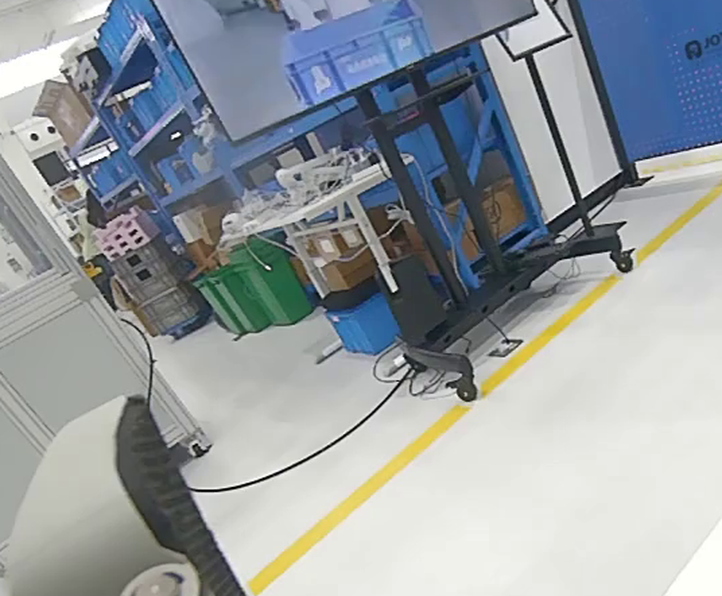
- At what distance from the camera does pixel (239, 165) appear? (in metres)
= 4.22
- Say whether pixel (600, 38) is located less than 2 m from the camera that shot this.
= No
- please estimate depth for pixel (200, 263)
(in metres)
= 5.30
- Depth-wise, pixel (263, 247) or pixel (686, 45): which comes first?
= pixel (686, 45)
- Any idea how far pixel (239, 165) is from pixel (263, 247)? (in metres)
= 0.50
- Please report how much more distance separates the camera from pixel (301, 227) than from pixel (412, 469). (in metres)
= 1.37
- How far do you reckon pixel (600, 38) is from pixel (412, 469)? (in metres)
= 2.82
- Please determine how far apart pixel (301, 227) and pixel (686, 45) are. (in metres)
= 2.13
